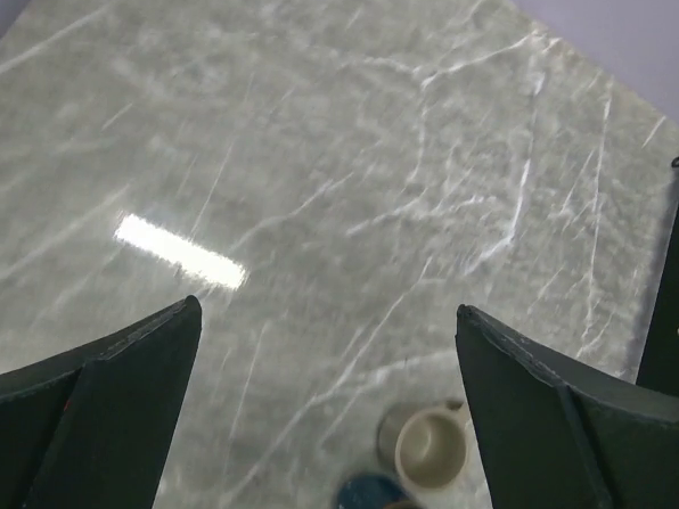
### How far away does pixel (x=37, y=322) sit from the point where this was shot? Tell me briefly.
It's about 32.4 cm away.

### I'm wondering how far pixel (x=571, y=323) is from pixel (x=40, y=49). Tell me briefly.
Estimated: 55.1 cm.

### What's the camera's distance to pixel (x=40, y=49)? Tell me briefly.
I'd estimate 35.1 cm.

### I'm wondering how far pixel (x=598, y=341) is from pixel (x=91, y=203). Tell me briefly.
Roughly 51.2 cm.

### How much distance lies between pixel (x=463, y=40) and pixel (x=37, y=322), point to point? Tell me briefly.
It comes to 47.8 cm.

